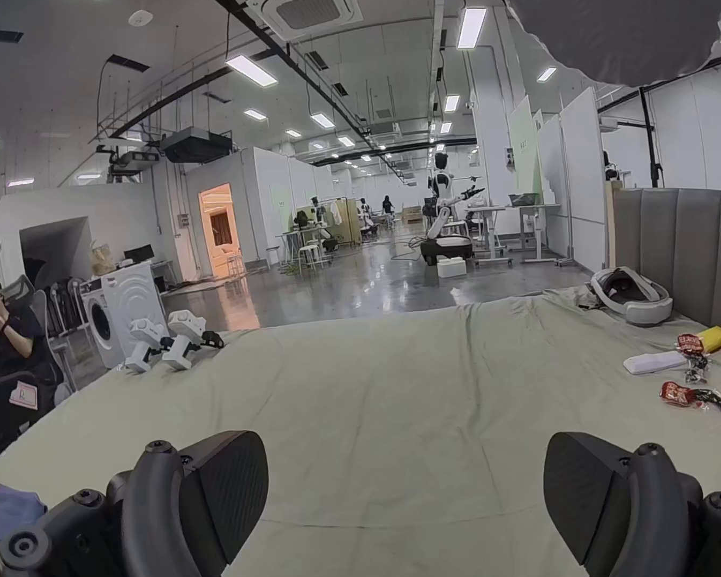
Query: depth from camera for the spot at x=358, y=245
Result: ~22.7 feet.
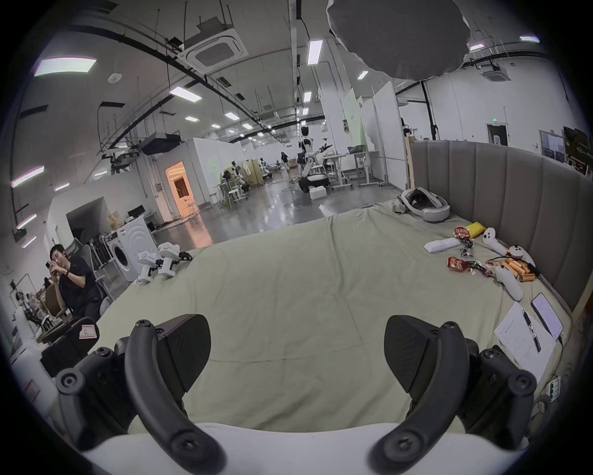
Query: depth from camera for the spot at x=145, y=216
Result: ~18.1 feet.
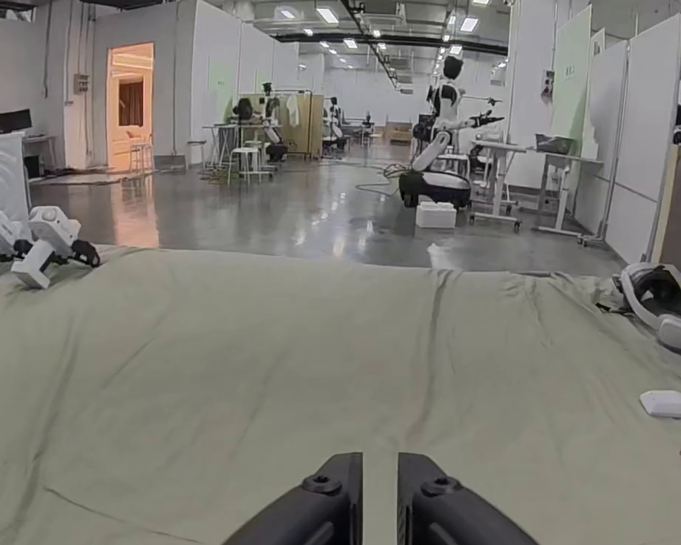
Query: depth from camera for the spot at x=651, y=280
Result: ~2.5 feet.
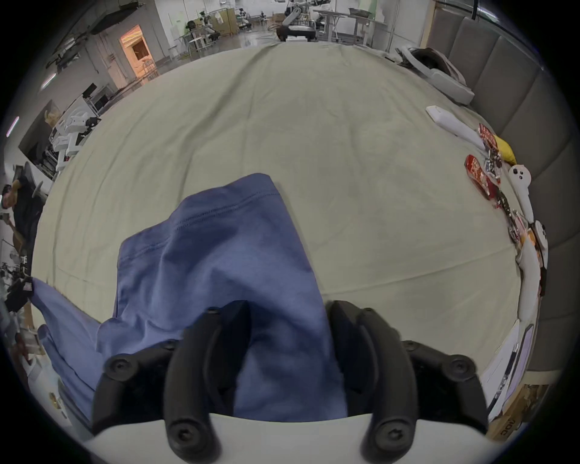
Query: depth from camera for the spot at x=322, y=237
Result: ~0.4 feet.
